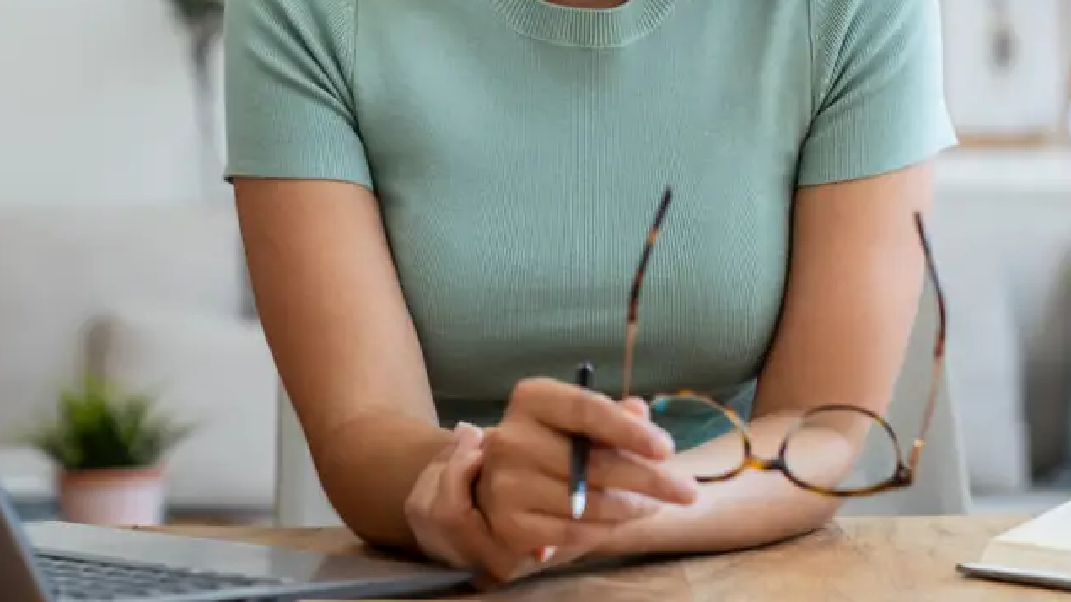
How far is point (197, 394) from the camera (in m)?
3.256
